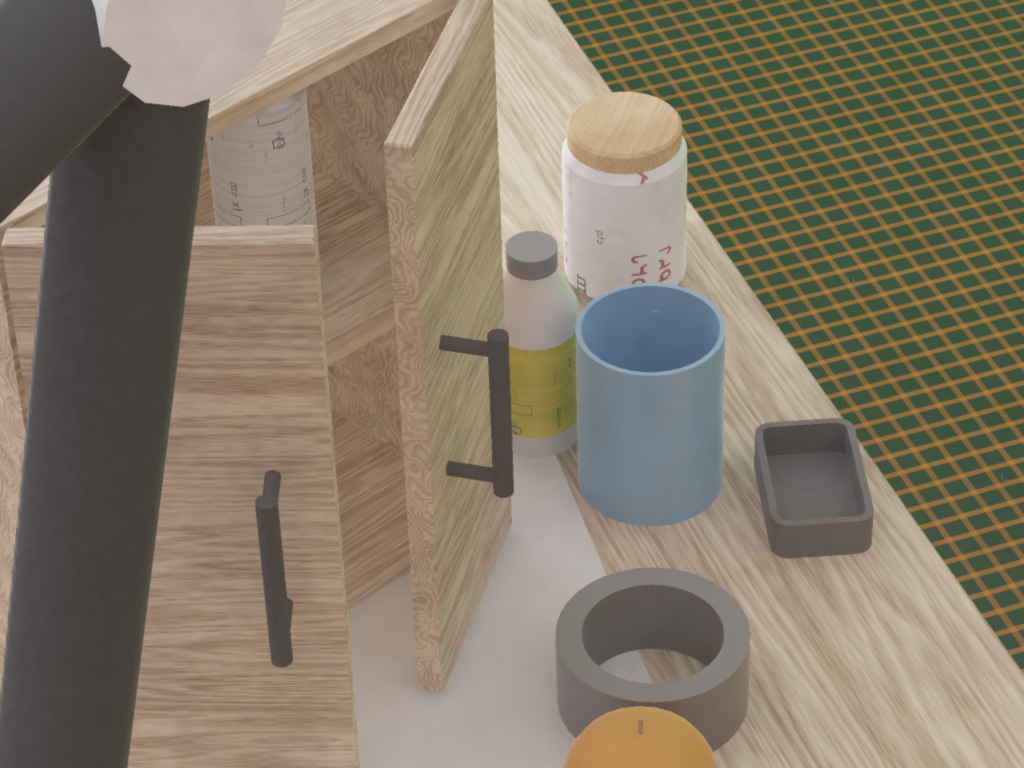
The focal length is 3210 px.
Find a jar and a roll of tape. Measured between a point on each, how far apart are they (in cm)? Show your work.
Jar: at (624, 193), depth ≈ 194.9 cm
Roll of tape: at (654, 623), depth ≈ 175.7 cm
Offset across the image ≈ 24.7 cm
Depth offset = 194.9 - 175.7 = 19.2 cm
Total distance = √(offset across the image² + depth offset²) = √(24.7² + 19.2²) = 31.3 cm
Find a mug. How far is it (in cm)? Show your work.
Location: (650, 416)
Edges: (650, 283), (650, 525)
Apparent size = 525 - 283 = 242 px
Physical size ≈ 13.9 cm
Distance = focal length × physical size / apparent size = 3210 × 13.9 / 242 = 184.4 cm
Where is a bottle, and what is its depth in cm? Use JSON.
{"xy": [540, 346], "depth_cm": 184.4}
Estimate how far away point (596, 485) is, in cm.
184.9
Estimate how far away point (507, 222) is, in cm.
208.2
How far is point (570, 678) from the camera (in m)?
1.693
